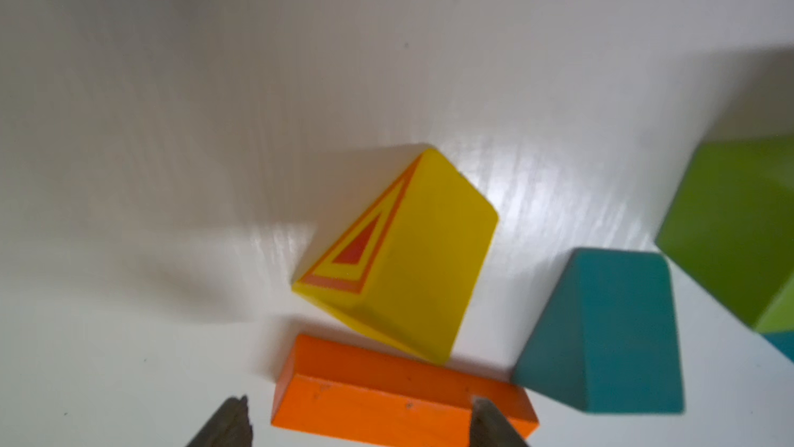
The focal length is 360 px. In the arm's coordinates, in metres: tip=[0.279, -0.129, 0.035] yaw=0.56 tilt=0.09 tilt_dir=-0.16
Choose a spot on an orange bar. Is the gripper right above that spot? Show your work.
Orange bar: pixel (374, 372)
Where the gripper would land: (355, 353)
Gap right in the picture ≈ 0.006 m
Gap up in the picture ≈ -0.007 m
Picture right, in the arm's axes = (cos(yaw), sin(yaw)) = (cos(0.56), sin(0.56)) = (0.847, 0.531)
Picture up, in the arm's axes = (-sin(yaw), cos(yaw)) = (-0.531, 0.847)
Move = gap right × picture right + gap up × picture up = 0.006 × (0.847, 0.531) + (-0.007) × (-0.531, 0.847) = (0.009, -0.003) m
Goal = tip + move = (0.279, -0.129) + (0.009, -0.003) = (0.288, -0.132) m
Distance to move = √(0.009² + (-0.003)²) = 0.009 m
Lined up (within 0.02 m)? 0.009 < 0.02, so yes
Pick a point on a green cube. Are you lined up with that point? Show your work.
Green cube: pixel (778, 229)
Where the gripper would land: (355, 353)
Gap right in the picture ≈ 0.086 m
Gap up in the picture ≈ 0.052 m
Picture right, in the arm's axes = (cos(yaw), sin(yaw)) = (cos(0.56), sin(0.56)) = (0.847, 0.531)
Picture up, in the arm's axes = (-sin(yaw), cos(yaw)) = (-0.531, 0.847)
Move = gap right × picture right + gap up × picture up = 0.086 × (0.847, 0.531) + 0.052 × (-0.531, 0.847) = (0.045, 0.090) m
Goal = tip + move = (0.279, -0.129) + (0.045, 0.090) = (0.324, -0.039) m
Distance to move = √(0.045² + 0.090²) = 0.101 m
Lined up (within 0.02 m)? 0.101 ≥ 0.02, so no
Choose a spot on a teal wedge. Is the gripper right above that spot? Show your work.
Teal wedge: pixel (607, 334)
Where the gripper would land: (355, 353)
Gap right in the picture ≈ 0.069 m
Gap up in the picture ≈ 0.014 m
Picture right, in the arm's axes = (cos(yaw), sin(yaw)) = (cos(0.56), sin(0.56)) = (0.847, 0.531)
Picture up, in the arm's axes = (-sin(yaw), cos(yaw)) = (-0.531, 0.847)
Move = gap right × picture right + gap up × picture up = 0.069 × (0.847, 0.531) + 0.014 × (-0.531, 0.847) = (0.051, 0.048) m
Goal = tip + move = (0.279, -0.129) + (0.051, 0.048) = (0.330, -0.081) m
Distance to move = √(0.051² + 0.048²) = 0.070 m
Lined up (within 0.02 m)? 0.070 ≥ 0.02, so no
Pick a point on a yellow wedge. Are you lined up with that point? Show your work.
Yellow wedge: pixel (408, 257)
Where the gripper would land: (355, 353)
Gap right in the picture ≈ 0.011 m
Gap up in the picture ≈ 0.045 m
Picture right, in the arm's axes = (cos(yaw), sin(yaw)) = (cos(0.56), sin(0.56)) = (0.847, 0.531)
Picture up, in the arm's axes = (-sin(yaw), cos(yaw)) = (-0.531, 0.847)
Move = gap right × picture right + gap up × picture up = 0.011 × (0.847, 0.531) + 0.045 × (-0.531, 0.847) = (-0.015, 0.044) m
Goal = tip + move = (0.279, -0.129) + (-0.015, 0.044) = (0.264, -0.085) m
Distance to move = √((-0.015)² + 0.044²) = 0.046 m
Lined up (within 0.02 m)? 0.046 ≥ 0.02, so no
